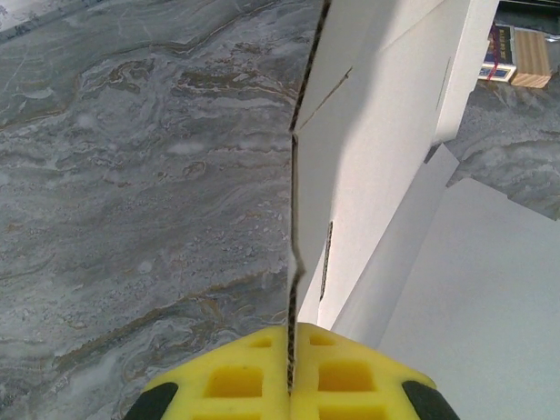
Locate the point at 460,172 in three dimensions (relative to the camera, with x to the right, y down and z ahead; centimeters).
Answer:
(15.4, -3.2, 30.2)

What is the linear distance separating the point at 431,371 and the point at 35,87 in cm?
45.3

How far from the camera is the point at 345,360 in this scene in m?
0.071

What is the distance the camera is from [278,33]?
39.0 cm

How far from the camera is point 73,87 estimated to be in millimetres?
371

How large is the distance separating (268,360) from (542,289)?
10.64 inches

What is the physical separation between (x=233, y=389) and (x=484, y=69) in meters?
0.371

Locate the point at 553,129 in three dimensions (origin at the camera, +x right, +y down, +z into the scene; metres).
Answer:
(0.246, -0.072, 0.316)

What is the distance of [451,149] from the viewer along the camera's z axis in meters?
0.313

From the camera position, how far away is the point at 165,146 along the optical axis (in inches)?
13.04

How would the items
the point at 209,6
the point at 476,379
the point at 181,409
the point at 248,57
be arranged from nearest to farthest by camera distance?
1. the point at 181,409
2. the point at 476,379
3. the point at 248,57
4. the point at 209,6

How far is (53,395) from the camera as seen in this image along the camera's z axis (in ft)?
0.804

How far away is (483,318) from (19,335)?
340 millimetres

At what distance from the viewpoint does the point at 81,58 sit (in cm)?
38.9

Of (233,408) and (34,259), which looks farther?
(34,259)

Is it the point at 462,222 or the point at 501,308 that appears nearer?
the point at 501,308

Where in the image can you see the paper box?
[378,156]

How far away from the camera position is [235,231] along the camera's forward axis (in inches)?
11.45

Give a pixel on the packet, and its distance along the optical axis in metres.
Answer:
(513, 56), 0.331 metres
